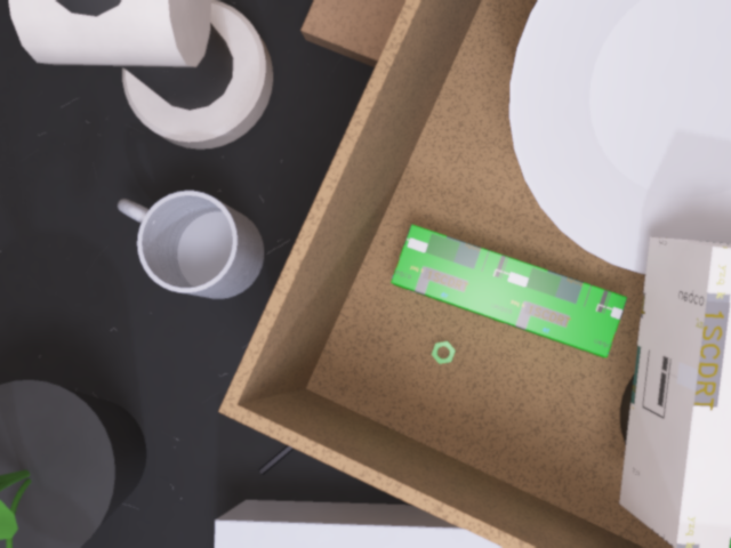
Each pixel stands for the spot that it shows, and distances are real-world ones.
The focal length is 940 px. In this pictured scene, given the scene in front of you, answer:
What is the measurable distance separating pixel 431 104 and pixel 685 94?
208mm

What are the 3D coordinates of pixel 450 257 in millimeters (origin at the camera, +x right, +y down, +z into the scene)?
(64, -13, 707)

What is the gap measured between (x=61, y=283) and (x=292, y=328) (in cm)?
28.2

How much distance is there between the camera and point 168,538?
29.77 inches

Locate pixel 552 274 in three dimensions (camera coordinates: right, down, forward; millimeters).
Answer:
(140, 0, 697)

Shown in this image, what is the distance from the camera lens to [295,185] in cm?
76.7

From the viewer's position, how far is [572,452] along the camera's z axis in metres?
0.72

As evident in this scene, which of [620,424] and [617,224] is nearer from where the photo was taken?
[617,224]

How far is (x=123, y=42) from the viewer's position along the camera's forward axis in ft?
1.85

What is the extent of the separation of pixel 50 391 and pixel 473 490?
0.983 ft

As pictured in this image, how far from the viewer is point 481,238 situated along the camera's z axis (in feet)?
2.44

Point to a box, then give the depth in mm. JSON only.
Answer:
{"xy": [509, 291], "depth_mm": 700}

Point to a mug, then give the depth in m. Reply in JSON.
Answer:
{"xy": [197, 244], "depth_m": 0.768}

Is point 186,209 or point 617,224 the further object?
point 186,209

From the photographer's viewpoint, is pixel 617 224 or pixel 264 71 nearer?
pixel 617 224

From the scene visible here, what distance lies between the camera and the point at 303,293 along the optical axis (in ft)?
1.90

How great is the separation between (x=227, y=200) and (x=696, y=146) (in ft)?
1.21

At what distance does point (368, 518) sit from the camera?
0.67m

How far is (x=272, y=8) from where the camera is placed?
2.562 feet
